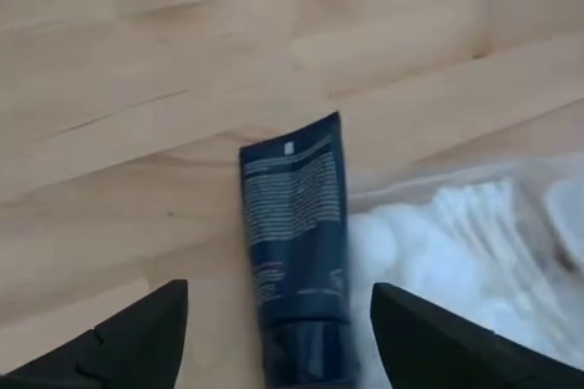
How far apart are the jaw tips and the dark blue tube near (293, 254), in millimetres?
19 millimetres
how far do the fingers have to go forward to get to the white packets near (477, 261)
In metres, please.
0.020 metres
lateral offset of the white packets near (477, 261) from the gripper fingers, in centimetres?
right: 6.3 centimetres
